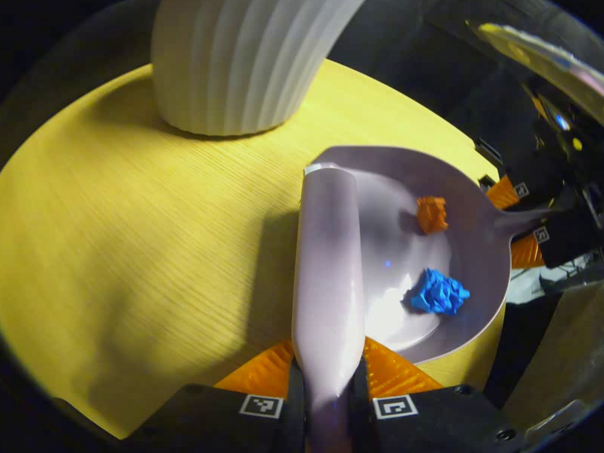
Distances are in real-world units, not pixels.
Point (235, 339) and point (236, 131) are 0.24 m apart.
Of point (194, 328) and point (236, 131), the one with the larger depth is point (236, 131).
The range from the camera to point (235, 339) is 0.17 m.
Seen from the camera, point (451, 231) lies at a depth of 0.24 m.
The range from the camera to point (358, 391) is 0.07 m.
